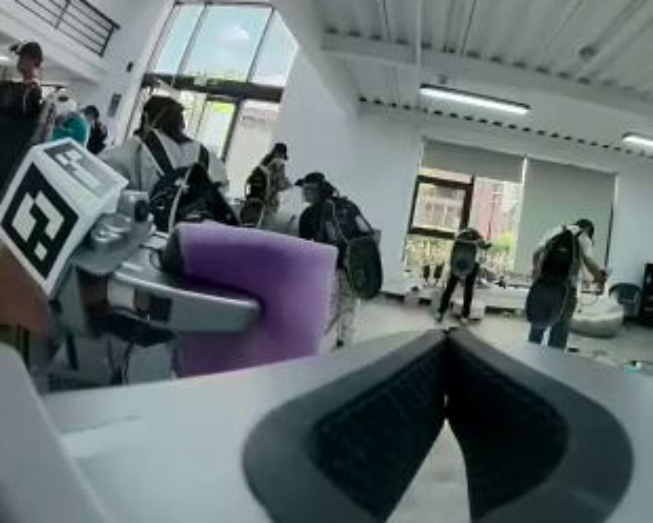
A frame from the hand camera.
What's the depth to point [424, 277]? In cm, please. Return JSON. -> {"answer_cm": 494.6}
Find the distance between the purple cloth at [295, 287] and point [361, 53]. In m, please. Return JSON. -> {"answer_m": 3.204}
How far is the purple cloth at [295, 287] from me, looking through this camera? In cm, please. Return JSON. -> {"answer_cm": 26.5}
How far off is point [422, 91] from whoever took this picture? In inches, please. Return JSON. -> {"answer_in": 113.2}
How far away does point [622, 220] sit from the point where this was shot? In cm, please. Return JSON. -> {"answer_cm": 379.2}
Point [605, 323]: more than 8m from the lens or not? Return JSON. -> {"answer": false}
